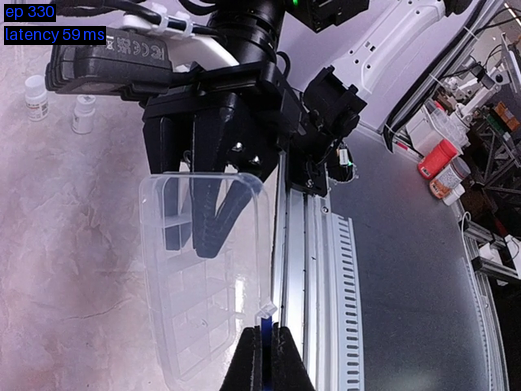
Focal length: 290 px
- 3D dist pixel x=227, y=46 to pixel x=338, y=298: 30.8cm
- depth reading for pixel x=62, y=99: 34.5cm
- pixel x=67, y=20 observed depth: 49.2cm
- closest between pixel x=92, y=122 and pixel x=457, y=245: pixel x=92, y=122
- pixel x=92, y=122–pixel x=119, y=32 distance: 29.1cm
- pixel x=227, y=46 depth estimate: 16.2cm
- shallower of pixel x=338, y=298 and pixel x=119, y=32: pixel x=119, y=32
